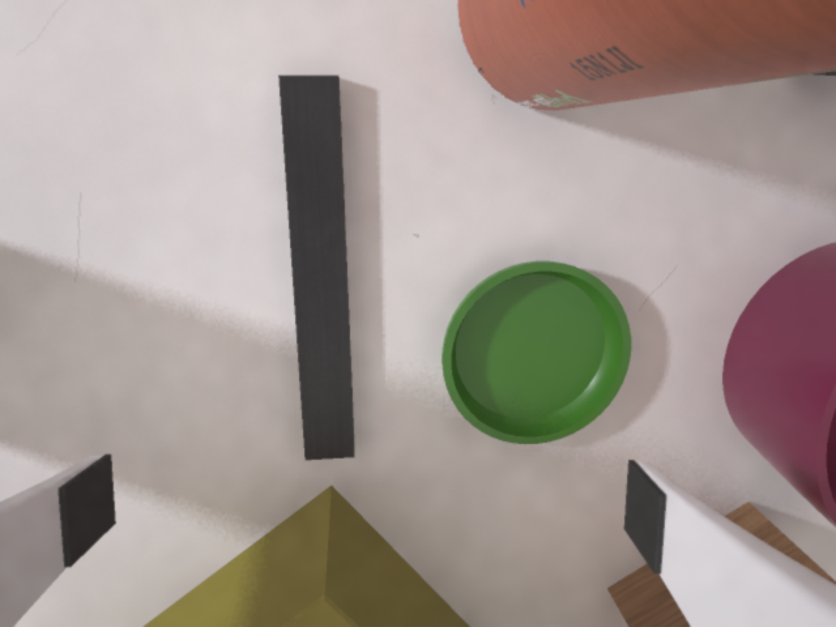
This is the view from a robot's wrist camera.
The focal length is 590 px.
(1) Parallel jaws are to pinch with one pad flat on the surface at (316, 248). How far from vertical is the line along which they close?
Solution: Around 0 degrees.
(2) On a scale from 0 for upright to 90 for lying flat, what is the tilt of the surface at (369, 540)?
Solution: Around 0 degrees.
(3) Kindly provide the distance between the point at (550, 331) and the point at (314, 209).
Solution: Around 8.1 cm.
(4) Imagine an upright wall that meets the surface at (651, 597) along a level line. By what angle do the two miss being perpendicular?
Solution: Around 90 degrees.
